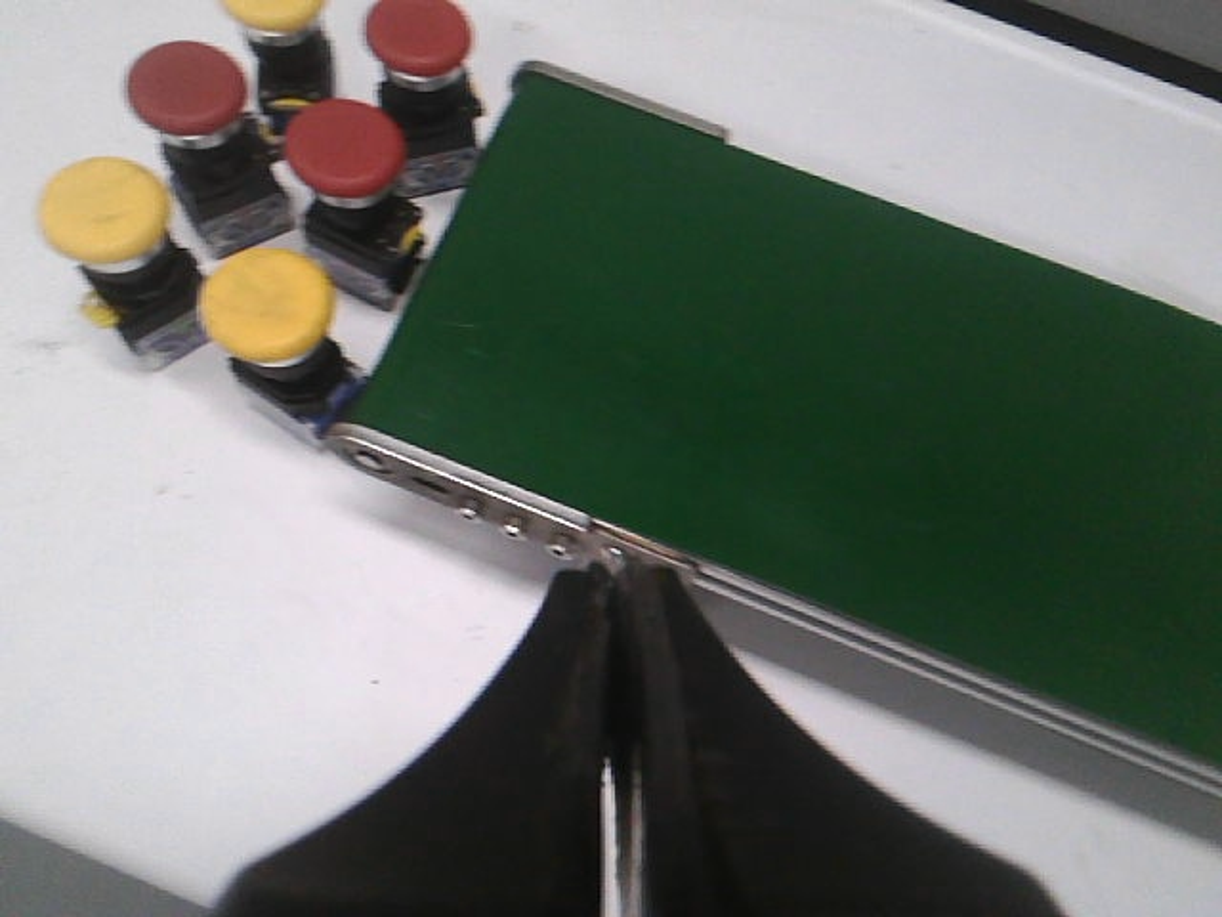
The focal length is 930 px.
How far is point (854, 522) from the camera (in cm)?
28.0
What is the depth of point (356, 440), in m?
0.269
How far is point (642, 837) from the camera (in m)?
0.075
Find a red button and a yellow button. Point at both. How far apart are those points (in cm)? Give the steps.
Red button: pixel (184, 85), depth ≈ 30.6 cm
Yellow button: pixel (270, 300), depth ≈ 27.8 cm
Offset in the image plane ≈ 8.2 cm
Depth offset = 30.6 - 27.8 = 2.8 cm
Straight-line distance = √(offset in the image plane² + depth offset²) = √(8.2² + 2.8²) = 8.7 cm
